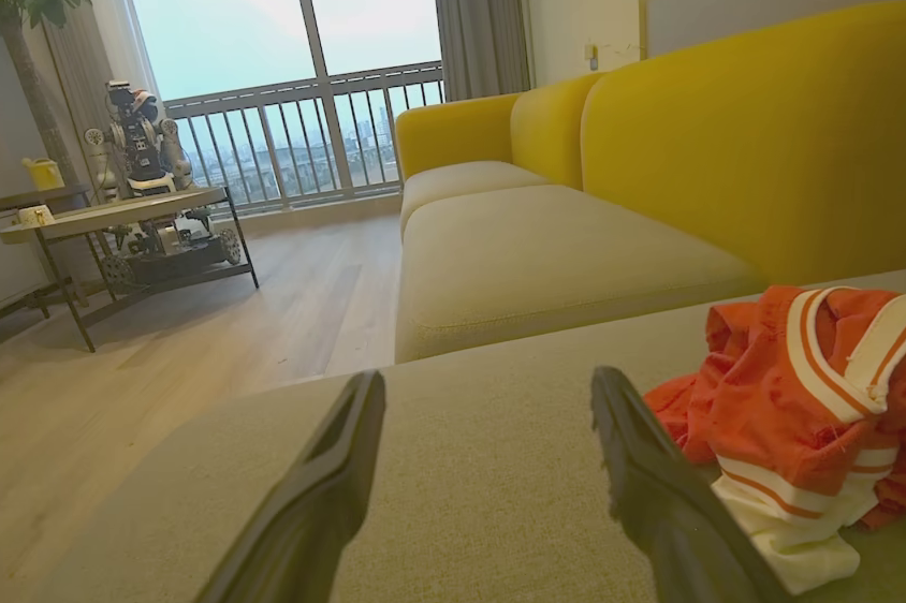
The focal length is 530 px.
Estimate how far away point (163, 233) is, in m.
2.71
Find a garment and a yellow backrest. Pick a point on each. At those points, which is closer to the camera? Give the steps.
Garment: pixel (863, 422), depth: about 23.0 cm
Yellow backrest: pixel (806, 137), depth: about 70.2 cm
Depths: 23.0 < 70.2
Closer to the camera: garment
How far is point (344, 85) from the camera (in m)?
3.72
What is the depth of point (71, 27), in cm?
307.7
